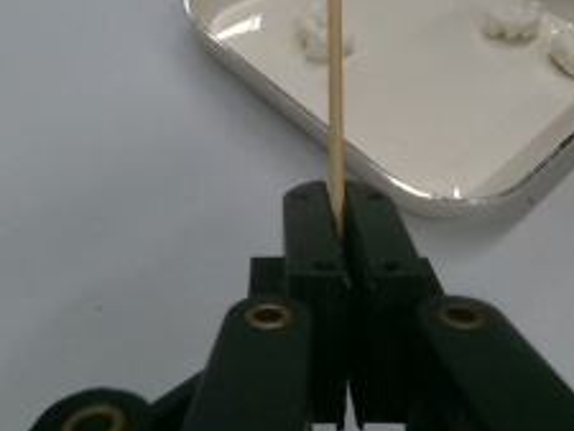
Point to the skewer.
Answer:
(330, 44)

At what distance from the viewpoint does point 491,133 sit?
204 millimetres

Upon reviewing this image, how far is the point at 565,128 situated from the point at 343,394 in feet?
0.556

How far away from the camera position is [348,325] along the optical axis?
0.268ft

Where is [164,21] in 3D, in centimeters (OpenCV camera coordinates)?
(-5.2, -8.3, 23.3)

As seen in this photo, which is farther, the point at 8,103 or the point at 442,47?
the point at 442,47

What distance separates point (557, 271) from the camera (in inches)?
6.85

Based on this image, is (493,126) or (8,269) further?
(493,126)

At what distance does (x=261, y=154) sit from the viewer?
0.193m

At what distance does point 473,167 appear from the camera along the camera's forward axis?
0.194 metres

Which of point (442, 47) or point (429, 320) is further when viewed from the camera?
point (442, 47)

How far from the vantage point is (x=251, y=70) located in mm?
191

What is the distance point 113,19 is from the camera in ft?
0.760

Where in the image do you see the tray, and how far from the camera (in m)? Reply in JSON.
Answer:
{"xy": [437, 103], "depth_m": 0.211}

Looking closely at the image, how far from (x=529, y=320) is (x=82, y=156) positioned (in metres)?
0.152

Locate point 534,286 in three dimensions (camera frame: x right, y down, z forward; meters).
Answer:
(0.075, 0.022, 0.170)

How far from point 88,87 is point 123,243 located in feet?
0.240

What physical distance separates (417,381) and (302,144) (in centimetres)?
13.4

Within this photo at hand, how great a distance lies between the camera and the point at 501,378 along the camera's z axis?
6.0cm
